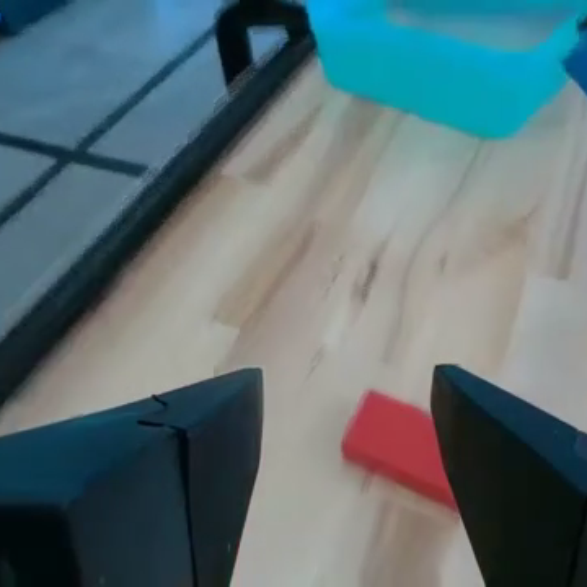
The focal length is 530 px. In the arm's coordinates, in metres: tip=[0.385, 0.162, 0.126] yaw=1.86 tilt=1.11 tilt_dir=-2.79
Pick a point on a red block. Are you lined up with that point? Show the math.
Red block: at (398, 444)
Spot straight below the gripper: (364, 578)
Error right in the picture ~ 0.019 m
Error up in the picture ~ 0.046 m
Picture right, in the arm's axes = (cos(yaw), sin(yaw)) = (cos(1.86), sin(1.86)) = (-0.285, 0.958)
Picture up, in the arm's axes = (-sin(yaw), cos(yaw)) = (-0.958, -0.285)
Move = error right * picture right + error up * picture up = 0.019 * (-0.285, 0.958) + 0.046 * (-0.958, -0.285) = (-0.049, 0.005) m
Target = tip + move = (0.385, 0.162) + (-0.049, 0.005) = (0.336, 0.167) m
Length of the move = sqrt((-0.049)**2 + 0.005**2) = 0.049 m
Lined up (within 0.02 m)? 0.049 >= 0.02, so no
